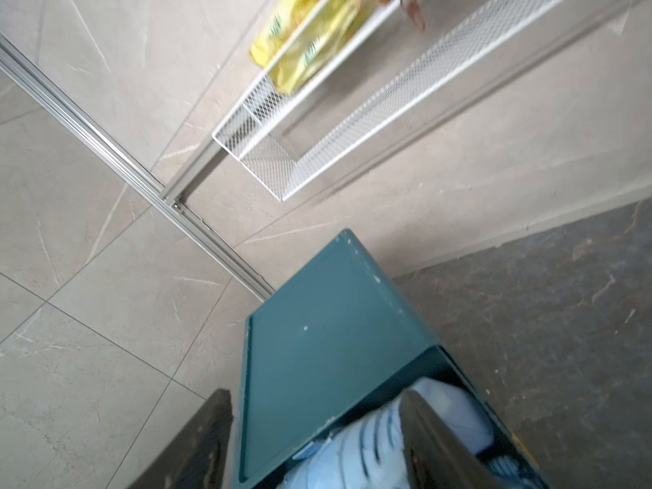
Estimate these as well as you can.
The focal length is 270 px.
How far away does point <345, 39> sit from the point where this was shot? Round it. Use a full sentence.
Point <345, 39> is at a depth of 29 centimeters.

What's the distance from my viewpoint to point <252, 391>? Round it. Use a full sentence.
In this image, the depth of point <252, 391> is roughly 26 centimeters.

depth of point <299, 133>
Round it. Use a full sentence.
The camera is separated from point <299, 133> by 45 centimeters.

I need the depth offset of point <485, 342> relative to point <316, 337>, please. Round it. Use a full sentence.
With point <316, 337> set to zero depth, point <485, 342> sits at 13 centimeters.

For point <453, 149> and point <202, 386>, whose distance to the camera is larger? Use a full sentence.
Checking point <453, 149> against point <202, 386>, the farther from the camera turns out to be point <202, 386>.

